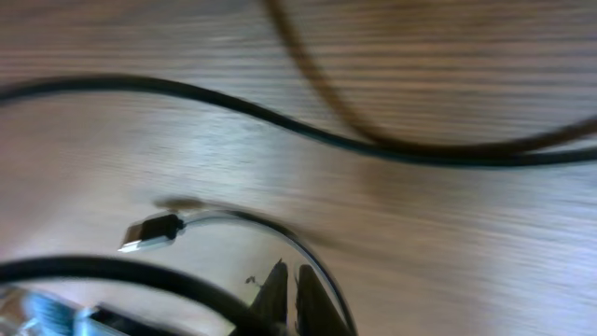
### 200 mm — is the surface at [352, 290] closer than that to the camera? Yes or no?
yes

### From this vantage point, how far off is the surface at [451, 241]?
9.7 cm

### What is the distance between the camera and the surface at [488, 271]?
10.0 cm

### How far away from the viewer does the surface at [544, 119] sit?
6.5 cm

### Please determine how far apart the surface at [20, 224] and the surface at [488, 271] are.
37.8 cm

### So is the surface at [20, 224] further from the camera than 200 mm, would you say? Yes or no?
yes

